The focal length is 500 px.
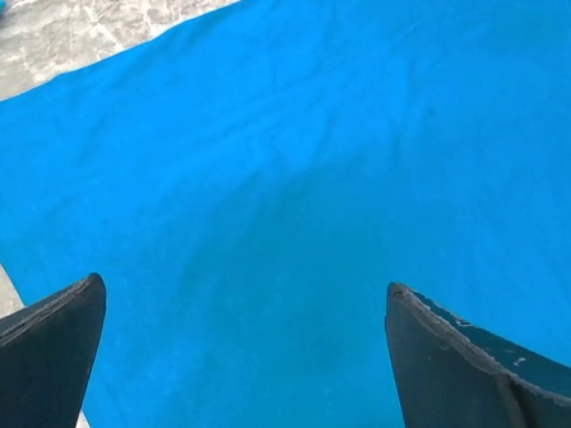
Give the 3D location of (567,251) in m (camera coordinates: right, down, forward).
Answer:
(0.208, 0.028, 0.374)

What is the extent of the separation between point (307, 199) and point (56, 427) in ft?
0.893

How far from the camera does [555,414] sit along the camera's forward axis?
6.3cm

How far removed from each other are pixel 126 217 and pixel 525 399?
0.316 metres

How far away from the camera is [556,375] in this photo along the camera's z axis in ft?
0.269

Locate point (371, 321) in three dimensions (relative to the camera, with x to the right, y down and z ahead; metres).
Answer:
(0.059, 0.074, 0.342)

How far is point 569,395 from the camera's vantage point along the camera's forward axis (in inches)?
2.72

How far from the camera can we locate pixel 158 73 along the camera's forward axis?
39.6cm

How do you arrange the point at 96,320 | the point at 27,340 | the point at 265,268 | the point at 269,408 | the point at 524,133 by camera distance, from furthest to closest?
the point at 524,133 → the point at 265,268 → the point at 269,408 → the point at 96,320 → the point at 27,340

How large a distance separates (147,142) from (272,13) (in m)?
0.157

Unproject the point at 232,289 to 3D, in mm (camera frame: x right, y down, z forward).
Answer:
(-36, 52, 340)

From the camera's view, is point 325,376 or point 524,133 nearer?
point 325,376

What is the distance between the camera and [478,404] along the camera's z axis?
8.5 cm

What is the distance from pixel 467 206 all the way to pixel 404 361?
10.78 inches

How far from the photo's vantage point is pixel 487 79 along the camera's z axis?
42.3 centimetres

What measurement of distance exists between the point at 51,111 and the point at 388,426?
33.0 cm

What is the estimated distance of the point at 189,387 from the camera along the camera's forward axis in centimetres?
31.5

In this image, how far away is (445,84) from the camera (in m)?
0.417

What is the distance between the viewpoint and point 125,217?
1.148ft

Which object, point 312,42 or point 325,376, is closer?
point 325,376

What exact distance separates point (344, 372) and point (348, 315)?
0.038 m

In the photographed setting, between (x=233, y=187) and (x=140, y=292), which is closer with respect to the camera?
(x=140, y=292)

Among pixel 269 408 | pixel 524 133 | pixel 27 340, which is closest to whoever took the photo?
pixel 27 340
